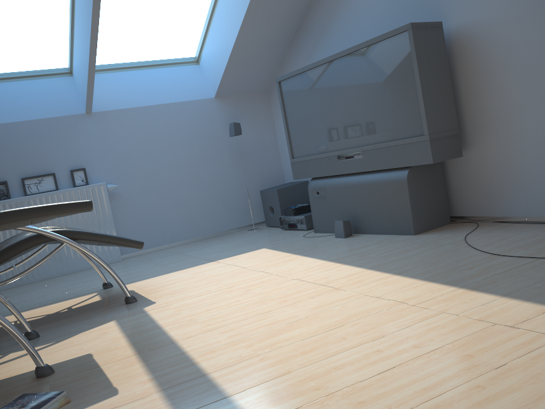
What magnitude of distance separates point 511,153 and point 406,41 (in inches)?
40.5

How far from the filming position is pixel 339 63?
4.38 m

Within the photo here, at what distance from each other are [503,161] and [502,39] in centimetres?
80

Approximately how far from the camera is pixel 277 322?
8.16 feet

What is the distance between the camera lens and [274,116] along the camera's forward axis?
6440mm

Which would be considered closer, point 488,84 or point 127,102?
point 488,84

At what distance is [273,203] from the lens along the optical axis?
19.3 ft

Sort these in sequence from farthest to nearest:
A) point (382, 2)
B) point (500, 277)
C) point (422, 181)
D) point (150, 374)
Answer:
point (382, 2)
point (422, 181)
point (500, 277)
point (150, 374)

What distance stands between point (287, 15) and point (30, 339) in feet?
12.4

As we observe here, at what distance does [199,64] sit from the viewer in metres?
6.32

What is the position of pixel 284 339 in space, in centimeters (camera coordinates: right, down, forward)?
(5, 54, 225)

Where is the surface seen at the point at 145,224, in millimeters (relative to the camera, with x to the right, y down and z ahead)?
(-1313, 205, 5763)

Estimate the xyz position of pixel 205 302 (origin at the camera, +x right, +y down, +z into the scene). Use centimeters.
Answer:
(-38, 55, 312)

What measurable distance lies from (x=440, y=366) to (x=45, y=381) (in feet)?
5.13

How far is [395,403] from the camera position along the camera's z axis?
1.53 m

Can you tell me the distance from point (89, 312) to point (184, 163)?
9.11 feet

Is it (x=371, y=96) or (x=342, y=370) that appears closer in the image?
(x=342, y=370)

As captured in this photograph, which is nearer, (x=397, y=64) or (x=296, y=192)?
(x=397, y=64)

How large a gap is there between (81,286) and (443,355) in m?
3.36

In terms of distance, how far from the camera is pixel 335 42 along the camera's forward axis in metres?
5.14

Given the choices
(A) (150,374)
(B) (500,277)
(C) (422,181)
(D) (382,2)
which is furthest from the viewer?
(D) (382,2)

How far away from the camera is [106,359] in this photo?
241cm

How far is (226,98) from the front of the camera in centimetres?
619
